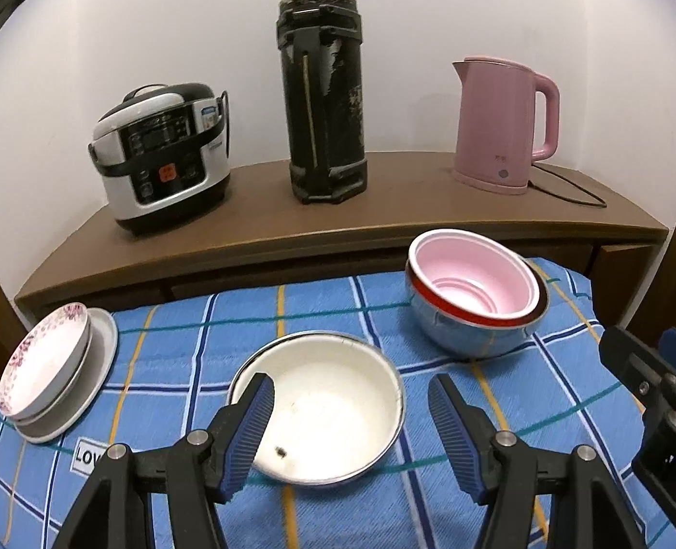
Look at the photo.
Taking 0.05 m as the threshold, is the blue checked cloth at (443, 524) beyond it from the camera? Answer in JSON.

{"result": true}

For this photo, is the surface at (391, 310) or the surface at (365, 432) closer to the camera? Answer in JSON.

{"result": "surface at (365, 432)"}

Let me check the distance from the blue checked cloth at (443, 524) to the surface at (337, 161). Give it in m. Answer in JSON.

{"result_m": 0.392}

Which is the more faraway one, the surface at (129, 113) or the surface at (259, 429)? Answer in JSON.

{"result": "surface at (129, 113)"}

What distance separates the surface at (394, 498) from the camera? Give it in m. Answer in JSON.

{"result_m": 0.144}

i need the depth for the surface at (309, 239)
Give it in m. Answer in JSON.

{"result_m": 0.327}

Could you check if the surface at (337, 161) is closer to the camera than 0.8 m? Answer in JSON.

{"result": true}

